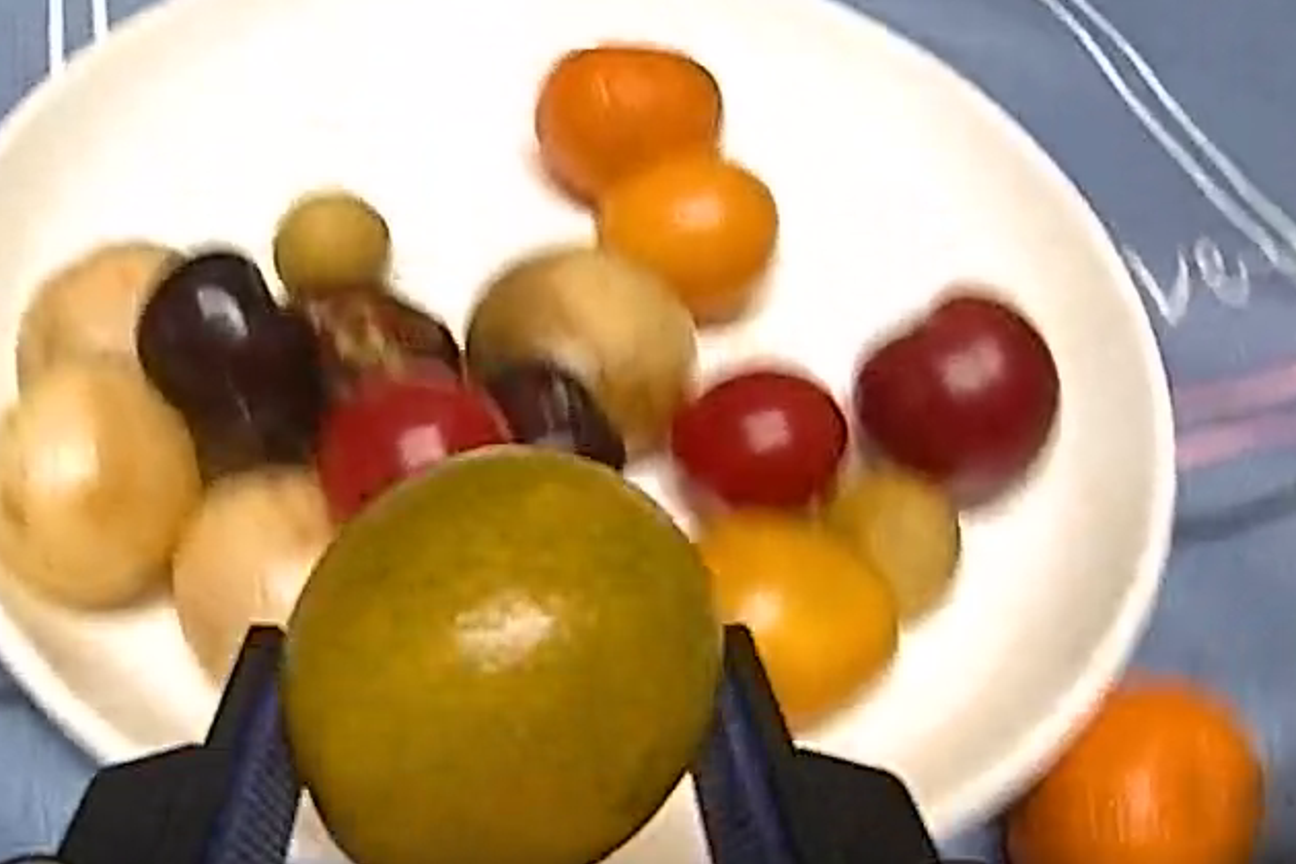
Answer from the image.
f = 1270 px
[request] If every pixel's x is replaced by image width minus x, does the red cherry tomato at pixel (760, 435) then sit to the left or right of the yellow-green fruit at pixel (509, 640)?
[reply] Left
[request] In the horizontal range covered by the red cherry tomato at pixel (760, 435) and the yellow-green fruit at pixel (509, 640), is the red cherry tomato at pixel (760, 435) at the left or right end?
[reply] Right
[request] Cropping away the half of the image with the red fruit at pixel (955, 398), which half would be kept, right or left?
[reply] Left
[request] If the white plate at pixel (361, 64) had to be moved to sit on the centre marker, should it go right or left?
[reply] Right
